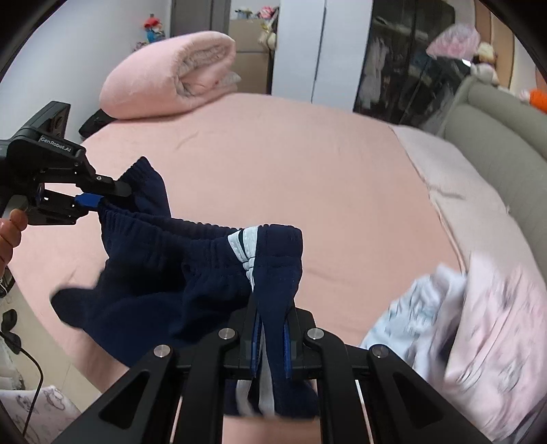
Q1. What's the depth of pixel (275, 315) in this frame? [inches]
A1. 3.9 in

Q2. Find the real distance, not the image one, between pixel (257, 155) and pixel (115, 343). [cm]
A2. 51.1 cm

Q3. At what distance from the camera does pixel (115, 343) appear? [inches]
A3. 7.2 in

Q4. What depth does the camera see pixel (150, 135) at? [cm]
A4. 62.2 cm

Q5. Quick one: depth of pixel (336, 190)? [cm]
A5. 45.0 cm

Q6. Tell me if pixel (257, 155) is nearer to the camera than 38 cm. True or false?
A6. false

